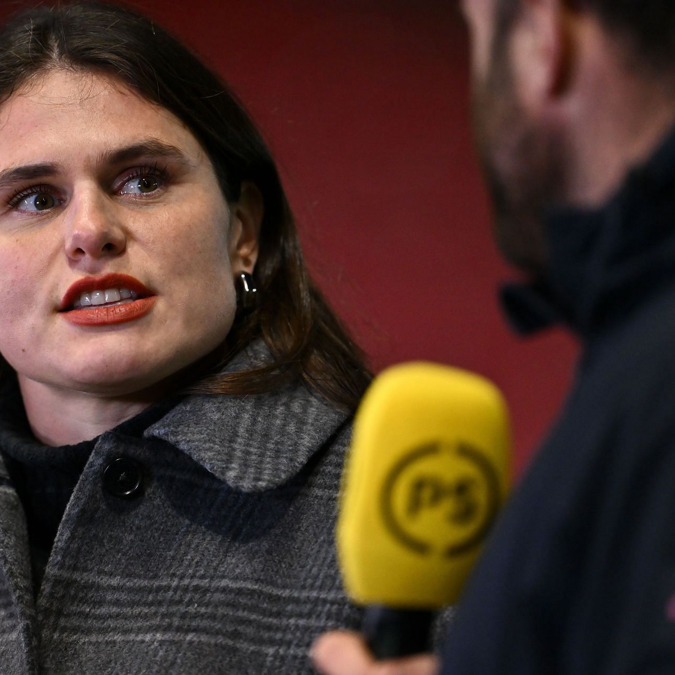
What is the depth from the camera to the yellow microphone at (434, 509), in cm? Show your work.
Opposite edges: (447, 365), (382, 658)
Physical span parallel to the image plane ~ 14.4 cm
Span in pixels = sqrt((447 - 382)**2 + (658 - 365)**2) = 300 px
Focal length ~ 5950 px
Depth = focal length * physical span / span in pixels = 5950 * 14.4 / 300 = 285.6 cm
